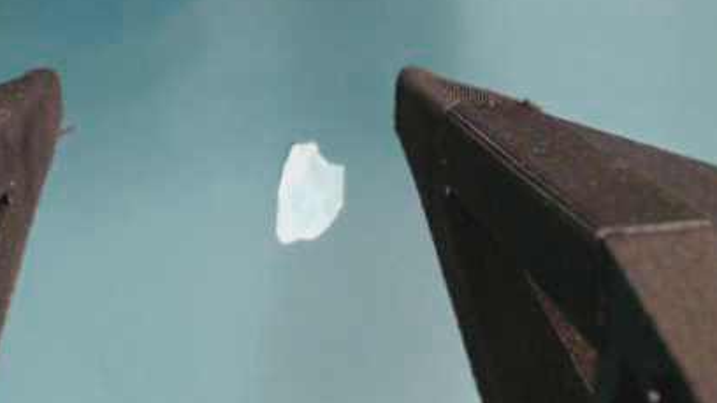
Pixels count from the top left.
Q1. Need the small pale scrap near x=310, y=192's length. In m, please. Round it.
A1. about 0.02 m

